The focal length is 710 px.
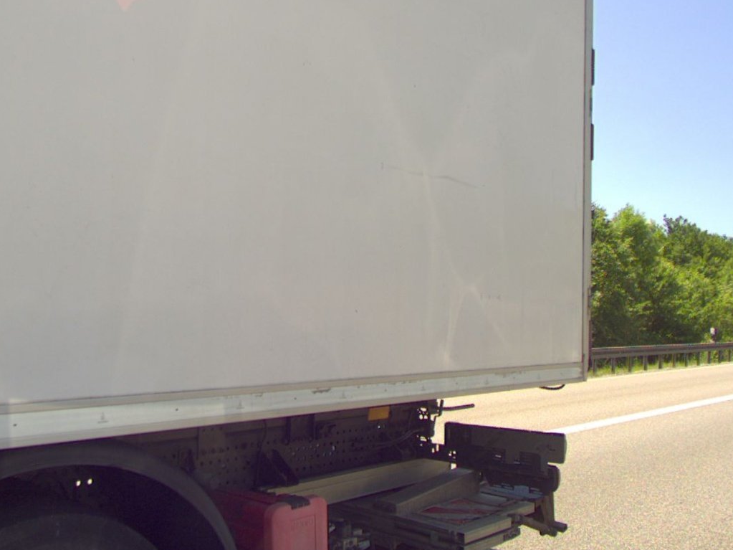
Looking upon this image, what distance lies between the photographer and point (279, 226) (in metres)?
2.09

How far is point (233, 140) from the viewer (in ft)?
6.96

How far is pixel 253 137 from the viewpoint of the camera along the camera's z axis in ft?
7.23

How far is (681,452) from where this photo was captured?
884 centimetres

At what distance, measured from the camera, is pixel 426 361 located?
287cm

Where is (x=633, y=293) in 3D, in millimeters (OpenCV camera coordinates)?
(14361, 1052, 42246)

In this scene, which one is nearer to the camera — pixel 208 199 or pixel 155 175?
pixel 155 175

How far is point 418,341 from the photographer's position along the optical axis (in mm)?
2800

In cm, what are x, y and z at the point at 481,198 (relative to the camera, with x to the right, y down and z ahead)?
(48, -31, 320)

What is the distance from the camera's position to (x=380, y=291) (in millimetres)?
2661

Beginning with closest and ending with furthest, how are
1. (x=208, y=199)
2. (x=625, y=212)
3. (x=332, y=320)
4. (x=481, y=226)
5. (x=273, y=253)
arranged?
(x=208, y=199) → (x=273, y=253) → (x=332, y=320) → (x=481, y=226) → (x=625, y=212)

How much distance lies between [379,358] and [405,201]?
1.93ft

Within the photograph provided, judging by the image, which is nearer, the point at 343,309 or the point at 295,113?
the point at 295,113

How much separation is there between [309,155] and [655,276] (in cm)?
4697

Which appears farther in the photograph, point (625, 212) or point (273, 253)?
point (625, 212)

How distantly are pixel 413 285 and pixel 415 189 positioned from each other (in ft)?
1.17

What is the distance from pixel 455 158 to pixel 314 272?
106 centimetres

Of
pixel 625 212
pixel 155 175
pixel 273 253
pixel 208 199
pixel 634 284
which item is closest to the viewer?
pixel 155 175

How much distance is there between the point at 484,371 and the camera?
10.2 ft

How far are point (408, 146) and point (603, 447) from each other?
714cm

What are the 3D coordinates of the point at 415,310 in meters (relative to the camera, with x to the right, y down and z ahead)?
(0.19, 0.14, 2.83)

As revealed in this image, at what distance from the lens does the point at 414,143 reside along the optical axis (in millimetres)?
2826

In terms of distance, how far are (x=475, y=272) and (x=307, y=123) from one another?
1180 millimetres
